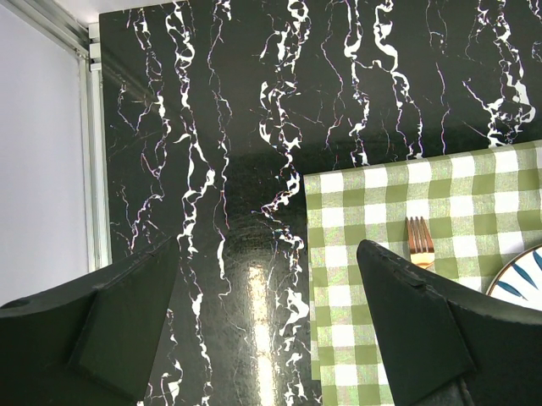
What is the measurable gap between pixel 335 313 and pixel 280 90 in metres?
0.286

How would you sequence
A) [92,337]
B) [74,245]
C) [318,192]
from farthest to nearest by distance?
[74,245] → [318,192] → [92,337]

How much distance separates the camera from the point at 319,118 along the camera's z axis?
414 millimetres

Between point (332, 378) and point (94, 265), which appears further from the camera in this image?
point (94, 265)

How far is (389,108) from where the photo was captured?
1.330 feet

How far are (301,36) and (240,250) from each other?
285mm

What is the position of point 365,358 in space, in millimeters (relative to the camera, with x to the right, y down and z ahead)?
(111, 181, 390)

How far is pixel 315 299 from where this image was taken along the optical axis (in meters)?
0.398

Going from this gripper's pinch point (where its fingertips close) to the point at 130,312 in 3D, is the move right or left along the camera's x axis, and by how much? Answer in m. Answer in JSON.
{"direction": "left", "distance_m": 0.041}

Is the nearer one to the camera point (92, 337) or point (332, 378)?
point (92, 337)

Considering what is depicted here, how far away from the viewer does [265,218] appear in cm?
41.3

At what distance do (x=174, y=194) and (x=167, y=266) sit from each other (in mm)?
309

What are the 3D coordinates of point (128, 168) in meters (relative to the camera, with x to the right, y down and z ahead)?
(-0.191, -0.050, 0.436)

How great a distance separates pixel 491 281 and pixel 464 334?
0.374 metres

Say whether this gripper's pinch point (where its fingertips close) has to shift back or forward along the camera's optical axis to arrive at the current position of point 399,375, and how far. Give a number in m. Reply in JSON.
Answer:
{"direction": "back", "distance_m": 0.044}

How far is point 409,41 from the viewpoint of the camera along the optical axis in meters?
0.407

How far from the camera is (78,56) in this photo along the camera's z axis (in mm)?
480

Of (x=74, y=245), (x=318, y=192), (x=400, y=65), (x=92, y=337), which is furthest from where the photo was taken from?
(x=74, y=245)

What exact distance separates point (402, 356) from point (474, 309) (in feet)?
0.122

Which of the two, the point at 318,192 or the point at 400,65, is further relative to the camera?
the point at 400,65

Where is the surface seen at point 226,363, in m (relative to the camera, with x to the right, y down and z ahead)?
(-0.057, 0.195, 0.408)

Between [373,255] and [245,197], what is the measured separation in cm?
29.5

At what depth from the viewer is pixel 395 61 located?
1.339 feet

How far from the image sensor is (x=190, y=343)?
41.4cm

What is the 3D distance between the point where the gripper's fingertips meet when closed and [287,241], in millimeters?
262

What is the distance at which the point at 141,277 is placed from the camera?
106mm

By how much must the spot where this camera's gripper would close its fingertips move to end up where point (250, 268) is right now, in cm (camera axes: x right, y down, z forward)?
(-2.5, 5.8, 26.2)
